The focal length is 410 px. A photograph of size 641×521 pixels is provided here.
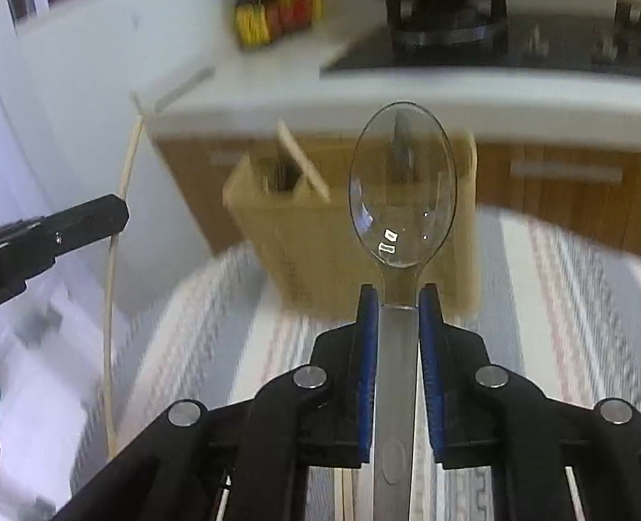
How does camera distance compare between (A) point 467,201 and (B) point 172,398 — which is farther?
(B) point 172,398

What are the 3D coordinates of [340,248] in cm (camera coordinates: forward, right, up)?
(30.1, 1.5, 0.9)

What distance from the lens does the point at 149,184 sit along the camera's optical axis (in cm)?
72.6

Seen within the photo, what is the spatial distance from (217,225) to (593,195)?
0.684 meters

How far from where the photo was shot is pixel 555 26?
537mm

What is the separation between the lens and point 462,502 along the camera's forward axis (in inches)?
9.02

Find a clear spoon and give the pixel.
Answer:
[402, 195]

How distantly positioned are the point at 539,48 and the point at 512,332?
38.1 centimetres

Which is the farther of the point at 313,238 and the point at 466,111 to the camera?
the point at 466,111

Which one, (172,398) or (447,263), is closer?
(447,263)

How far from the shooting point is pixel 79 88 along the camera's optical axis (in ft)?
1.781

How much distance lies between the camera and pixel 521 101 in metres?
0.369

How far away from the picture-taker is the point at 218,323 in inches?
16.48

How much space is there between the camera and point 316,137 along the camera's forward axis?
531mm

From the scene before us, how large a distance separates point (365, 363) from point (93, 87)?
0.695 meters

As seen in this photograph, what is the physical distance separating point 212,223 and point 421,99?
53.8 cm

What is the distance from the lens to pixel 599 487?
53mm

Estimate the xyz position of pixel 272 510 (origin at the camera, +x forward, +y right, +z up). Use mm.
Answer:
(54, -9, -39)
